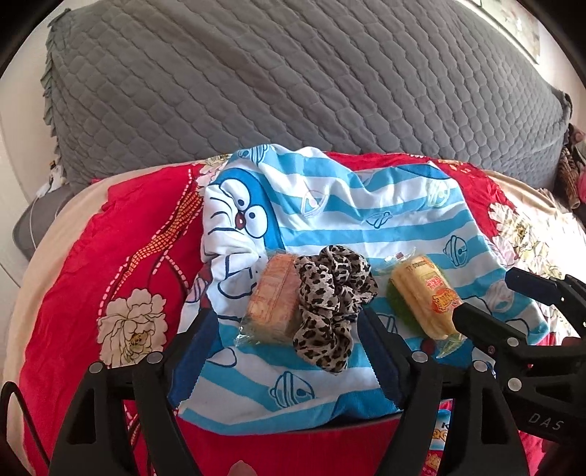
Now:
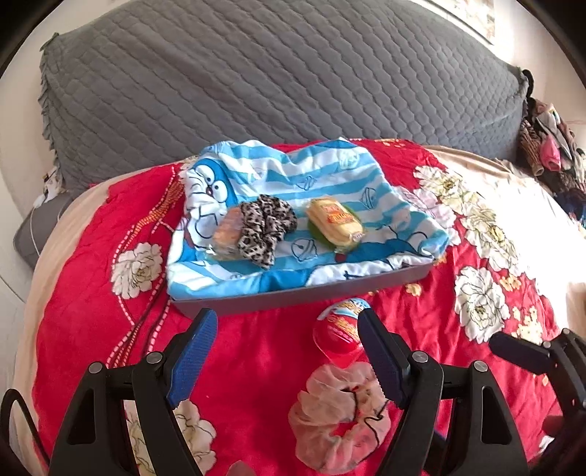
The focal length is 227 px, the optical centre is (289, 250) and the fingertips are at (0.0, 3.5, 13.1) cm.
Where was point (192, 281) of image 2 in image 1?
[218, 411]
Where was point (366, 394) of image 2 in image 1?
out of view
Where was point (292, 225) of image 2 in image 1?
[373, 299]
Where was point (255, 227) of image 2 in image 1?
[325, 313]
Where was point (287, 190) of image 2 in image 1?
[351, 225]
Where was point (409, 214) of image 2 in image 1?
[511, 292]
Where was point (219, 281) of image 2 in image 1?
[264, 402]
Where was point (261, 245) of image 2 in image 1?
[333, 344]
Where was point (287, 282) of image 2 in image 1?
[371, 411]
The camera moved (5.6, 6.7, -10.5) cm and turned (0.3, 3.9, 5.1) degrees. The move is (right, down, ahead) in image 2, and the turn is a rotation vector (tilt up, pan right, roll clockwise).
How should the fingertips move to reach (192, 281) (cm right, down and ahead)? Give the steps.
Same point in image 1: (218, 411)
Lens distortion: too large to triangulate
Estimated depth: about 20.5 cm
Right of the camera: about -9.5 cm
Down from the camera: about 2.9 cm
Offset = (right, down, depth) - fingertips = (-9.5, 2.9, 20.5) - (0.0, 3.5, 13.1) = (-9.5, -0.6, 7.4) cm
Would closing now pinch that exact spot? no
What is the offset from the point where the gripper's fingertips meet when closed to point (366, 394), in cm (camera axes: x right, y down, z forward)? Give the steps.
Same point in image 1: out of view, so can't triangulate
Estimated depth: about 14.3 cm
Right of the camera: about 5.9 cm
Down from the camera: about 11.1 cm
Offset = (right, down, depth) - fingertips = (5.9, 11.1, 14.3) - (0.0, 3.5, 13.1) = (5.9, 7.6, 1.2) cm
Would closing now pinch that exact spot? no
